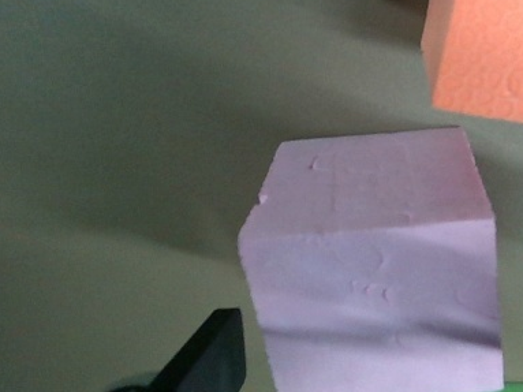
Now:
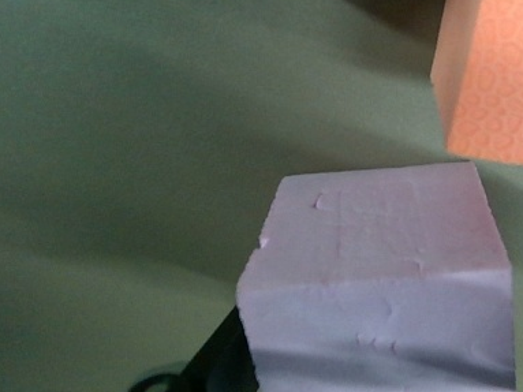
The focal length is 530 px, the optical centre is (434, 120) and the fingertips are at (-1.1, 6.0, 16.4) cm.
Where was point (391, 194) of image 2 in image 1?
[383, 156]
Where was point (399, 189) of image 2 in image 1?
[391, 151]
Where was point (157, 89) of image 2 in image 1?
[158, 58]
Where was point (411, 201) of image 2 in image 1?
[403, 162]
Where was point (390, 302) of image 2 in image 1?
[382, 251]
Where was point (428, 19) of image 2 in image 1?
out of view
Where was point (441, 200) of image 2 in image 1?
[431, 160]
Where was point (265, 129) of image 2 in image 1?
[262, 97]
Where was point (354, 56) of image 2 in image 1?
[347, 26]
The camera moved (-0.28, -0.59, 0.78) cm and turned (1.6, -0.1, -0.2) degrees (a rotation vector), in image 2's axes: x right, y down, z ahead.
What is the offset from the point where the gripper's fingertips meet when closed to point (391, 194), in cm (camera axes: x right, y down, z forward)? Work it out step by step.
In image 1: (383, 156)
Lens distortion: small
Corrected for the turn = (383, 156) rotated by (-1.6, 0.1, 0.2) degrees = (384, 171)
Parallax in y = 171 - 194 = -23 px
Pixels from centre = 171 - 120 = 51 px
Depth = (focal length * move down - pixels from centre * move ahead) / parallax = (530 * (-0.59) - 51 * 0.78) / (-23) = (-312.7 - 39.78) / (-23) = -352.48 / (-23) = 15.3 cm
Right of the camera = (x - centre x) * depth / focal length = (391 - 434) * 15.3 / 530 = -1.2 cm
Down from the camera = (y - centre y) * depth / focal length = (194 - 120) * 15.3 / 530 = 2.1 cm
Offset = (right, down, depth) - fingertips = (-1.2, 2.1, 15.3) - (-1.1, 6.0, 16.4) = (-0.1, -3.9, -1.1) cm
Would the fingertips close on that exact spot? no
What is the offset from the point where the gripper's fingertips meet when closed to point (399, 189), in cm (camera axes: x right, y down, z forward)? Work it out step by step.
In image 1: (391, 151)
Lens distortion: small
Corrected for the turn = (391, 151) rotated by (-1.6, 0.1, 0.2) degrees = (392, 166)
Parallax in y = 166 - 189 = -23 px
Pixels from centre = 166 - 120 = 46 px
Depth = (focal length * move down - pixels from centre * move ahead) / parallax = (530 * (-0.59) - 46 * 0.78) / (-23) = (-312.7 - 35.88) / (-23) = -348.58 / (-23) = 15.2 cm
Right of the camera = (x - centre x) * depth / focal length = (399 - 434) * 15.2 / 530 = -1.0 cm
Down from the camera = (y - centre y) * depth / focal length = (189 - 120) * 15.2 / 530 = 2.0 cm
Offset = (right, down, depth) - fingertips = (-1.0, 2.0, 15.2) - (-1.1, 6.0, 16.4) = (0.1, -4.0, -1.2) cm
Would the fingertips close on that exact spot? no
